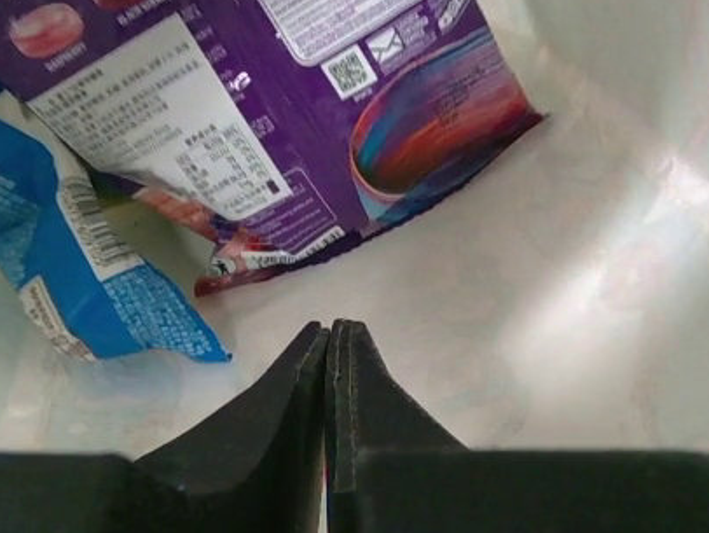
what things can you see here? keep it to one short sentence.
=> a purple packet, a blue packet and the dark gripper fingers over a pale, shiny surface.
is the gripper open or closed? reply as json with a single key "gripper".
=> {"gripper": "closed"}
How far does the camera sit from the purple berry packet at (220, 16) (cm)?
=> 19.2 cm
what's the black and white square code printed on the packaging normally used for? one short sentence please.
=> it's normally scanned with a phone to open a link or get more info.
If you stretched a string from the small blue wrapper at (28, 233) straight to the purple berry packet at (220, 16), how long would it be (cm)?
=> 9.1 cm
